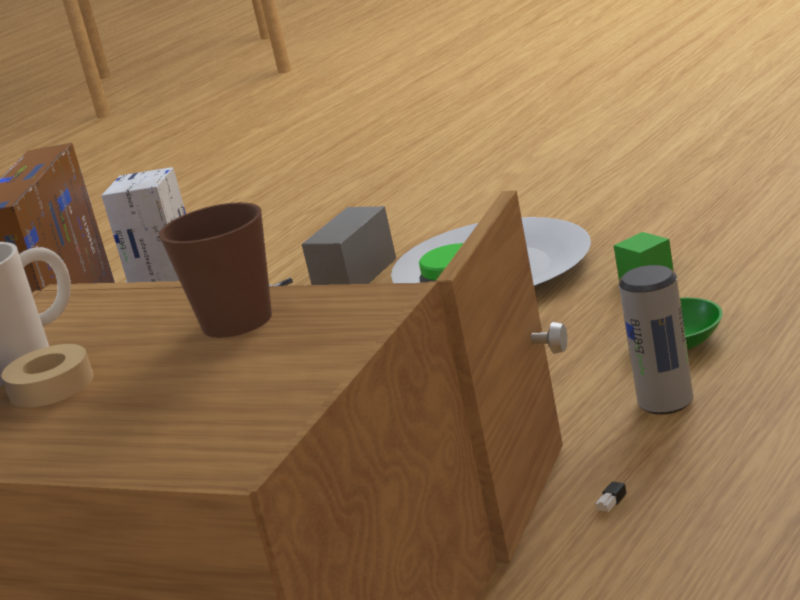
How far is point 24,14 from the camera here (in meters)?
4.373

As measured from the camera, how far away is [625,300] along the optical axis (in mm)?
1319

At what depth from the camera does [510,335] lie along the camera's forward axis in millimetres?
1204

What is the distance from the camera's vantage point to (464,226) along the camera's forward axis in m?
1.859

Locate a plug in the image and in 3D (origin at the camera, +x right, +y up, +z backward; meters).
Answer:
(611, 496), at (0.180, -0.167, -1.226)

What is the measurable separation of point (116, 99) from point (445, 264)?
1709 millimetres

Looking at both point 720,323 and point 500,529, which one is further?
point 720,323

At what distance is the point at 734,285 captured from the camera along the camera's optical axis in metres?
1.583

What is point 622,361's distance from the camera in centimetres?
147.1

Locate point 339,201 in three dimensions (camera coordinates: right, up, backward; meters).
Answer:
(-0.089, 0.145, -2.126)

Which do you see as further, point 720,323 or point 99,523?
point 720,323

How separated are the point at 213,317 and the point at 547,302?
658 millimetres

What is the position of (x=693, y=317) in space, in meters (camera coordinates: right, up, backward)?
(0.307, -0.018, -1.505)

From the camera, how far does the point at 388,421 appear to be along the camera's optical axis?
3.293 ft

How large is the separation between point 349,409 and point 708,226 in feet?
2.996

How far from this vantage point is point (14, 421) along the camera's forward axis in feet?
3.302

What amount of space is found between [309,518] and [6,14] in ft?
12.682

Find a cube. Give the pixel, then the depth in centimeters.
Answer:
(642, 252), 160.6 centimeters
